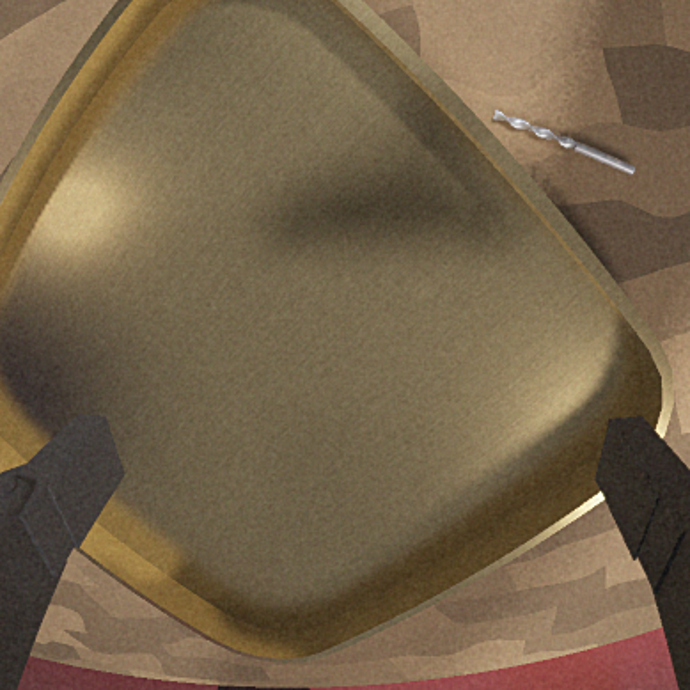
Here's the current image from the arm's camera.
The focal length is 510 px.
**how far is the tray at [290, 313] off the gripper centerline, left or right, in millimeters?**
31 millimeters to the left, roughly.

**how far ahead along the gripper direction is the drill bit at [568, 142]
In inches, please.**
The drill bit at [568, 142] is 4 inches ahead.

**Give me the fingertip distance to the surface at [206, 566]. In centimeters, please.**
I estimate 21 centimeters.

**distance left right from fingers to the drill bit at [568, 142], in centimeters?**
7 centimeters to the right.

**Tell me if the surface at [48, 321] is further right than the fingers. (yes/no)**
no

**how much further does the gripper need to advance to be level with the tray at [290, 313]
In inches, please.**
Looks like 4 inches.

